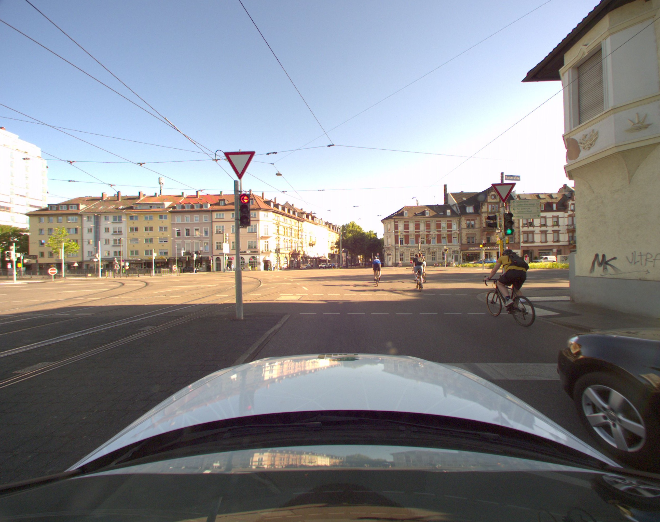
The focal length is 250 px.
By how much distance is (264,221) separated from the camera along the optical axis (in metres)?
58.4

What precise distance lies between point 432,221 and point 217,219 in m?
50.3

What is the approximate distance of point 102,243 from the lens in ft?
192

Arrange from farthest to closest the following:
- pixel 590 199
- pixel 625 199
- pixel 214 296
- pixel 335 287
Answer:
pixel 335 287 → pixel 214 296 → pixel 590 199 → pixel 625 199

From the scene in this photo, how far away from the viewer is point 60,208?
2352 inches

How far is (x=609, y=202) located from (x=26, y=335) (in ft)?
46.3

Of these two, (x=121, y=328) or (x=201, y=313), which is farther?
(x=201, y=313)

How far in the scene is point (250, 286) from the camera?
48.1ft

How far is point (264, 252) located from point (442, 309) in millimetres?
54642

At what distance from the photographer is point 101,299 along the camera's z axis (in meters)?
10.6

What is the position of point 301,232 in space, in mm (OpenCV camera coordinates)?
(-10257, -8228, 75684)

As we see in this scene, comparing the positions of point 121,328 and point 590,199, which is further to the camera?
point 590,199

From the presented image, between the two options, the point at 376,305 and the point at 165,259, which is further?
the point at 165,259

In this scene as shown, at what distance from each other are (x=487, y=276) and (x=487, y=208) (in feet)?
197

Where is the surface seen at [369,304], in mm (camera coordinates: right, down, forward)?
(1162, 1504, 8354)

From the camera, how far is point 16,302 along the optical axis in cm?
1055

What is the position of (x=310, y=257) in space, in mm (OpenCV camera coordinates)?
(-7788, -721, 78726)

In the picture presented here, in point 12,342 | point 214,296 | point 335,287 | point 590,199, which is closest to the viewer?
point 12,342

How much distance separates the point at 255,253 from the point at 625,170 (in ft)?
190

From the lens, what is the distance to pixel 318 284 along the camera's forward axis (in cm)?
1538

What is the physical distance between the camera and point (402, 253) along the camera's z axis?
191 ft

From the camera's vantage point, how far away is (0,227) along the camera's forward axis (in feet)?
215

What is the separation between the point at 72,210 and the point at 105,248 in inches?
482
